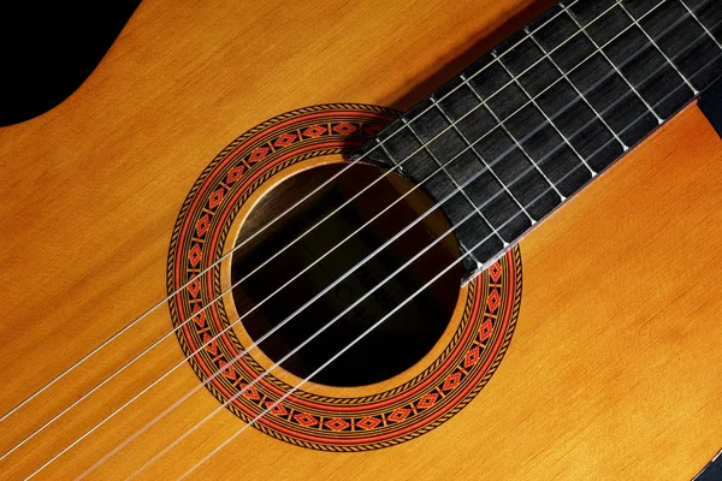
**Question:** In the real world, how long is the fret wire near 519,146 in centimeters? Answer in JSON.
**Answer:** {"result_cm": 5.2}

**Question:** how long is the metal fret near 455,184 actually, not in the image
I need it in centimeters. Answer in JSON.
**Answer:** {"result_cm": 5.7}

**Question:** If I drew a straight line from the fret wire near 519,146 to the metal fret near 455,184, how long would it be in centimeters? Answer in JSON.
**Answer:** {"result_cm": 2.6}

